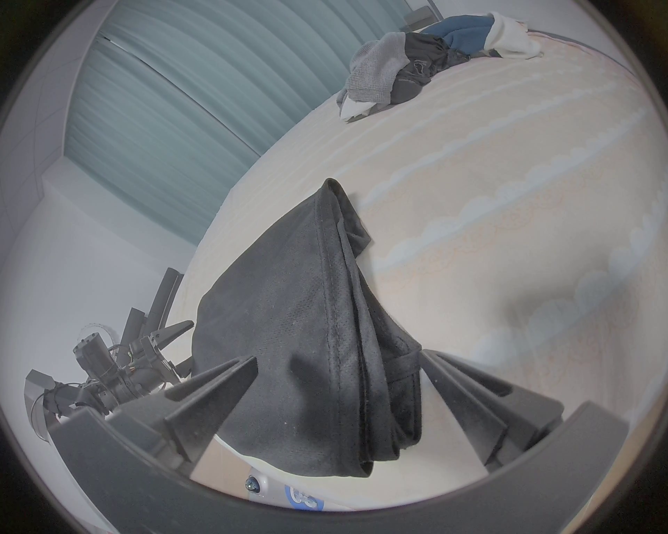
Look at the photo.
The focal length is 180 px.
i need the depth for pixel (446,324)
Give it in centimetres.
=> Approx. 7.9 centimetres
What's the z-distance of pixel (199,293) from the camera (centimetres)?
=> Approx. 41.1 centimetres
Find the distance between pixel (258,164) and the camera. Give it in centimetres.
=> Approx. 89.8 centimetres
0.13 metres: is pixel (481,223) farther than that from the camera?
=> Nope
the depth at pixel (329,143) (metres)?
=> Approx. 0.309 metres
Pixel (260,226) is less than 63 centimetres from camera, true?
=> Yep
